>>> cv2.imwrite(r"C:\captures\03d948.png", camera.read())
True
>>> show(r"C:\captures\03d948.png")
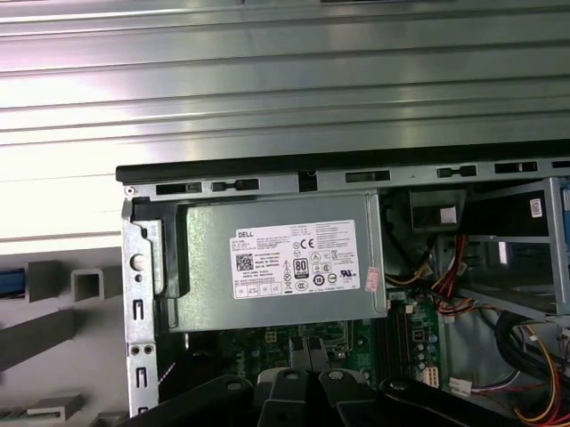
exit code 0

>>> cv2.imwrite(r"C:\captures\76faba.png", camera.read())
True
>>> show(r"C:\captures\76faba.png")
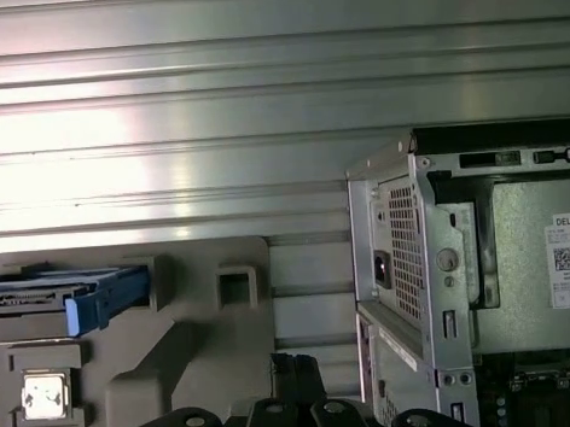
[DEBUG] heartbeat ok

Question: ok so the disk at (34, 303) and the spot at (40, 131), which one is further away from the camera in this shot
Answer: The spot at (40, 131), it's more distant.

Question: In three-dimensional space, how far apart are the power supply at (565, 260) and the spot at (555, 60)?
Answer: About 24 centimetres, straight-line.

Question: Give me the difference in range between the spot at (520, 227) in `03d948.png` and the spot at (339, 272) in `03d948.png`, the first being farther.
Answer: It's 3 centimetres farther away.

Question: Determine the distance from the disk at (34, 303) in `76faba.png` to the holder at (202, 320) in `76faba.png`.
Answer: About 16 centimetres, straight-line.

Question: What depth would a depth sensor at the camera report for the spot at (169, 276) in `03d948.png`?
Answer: I'd estimate 20 centimetres.

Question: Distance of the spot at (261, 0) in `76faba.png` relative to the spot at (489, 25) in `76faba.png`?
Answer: My estimate is 18 centimetres.

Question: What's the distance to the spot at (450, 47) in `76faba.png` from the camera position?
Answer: Its depth is about 38 centimetres.

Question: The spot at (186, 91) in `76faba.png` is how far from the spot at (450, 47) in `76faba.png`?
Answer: Looks like 21 centimetres.

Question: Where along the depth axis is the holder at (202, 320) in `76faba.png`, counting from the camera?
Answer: 37 centimetres from the camera.

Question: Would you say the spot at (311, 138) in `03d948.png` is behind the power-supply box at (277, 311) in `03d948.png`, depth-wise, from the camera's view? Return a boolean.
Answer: True

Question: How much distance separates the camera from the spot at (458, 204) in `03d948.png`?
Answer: 22 centimetres from the camera.

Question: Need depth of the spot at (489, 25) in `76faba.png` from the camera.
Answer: Maybe 38 centimetres.

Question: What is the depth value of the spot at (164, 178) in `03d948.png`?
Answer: Depth: 21 centimetres.

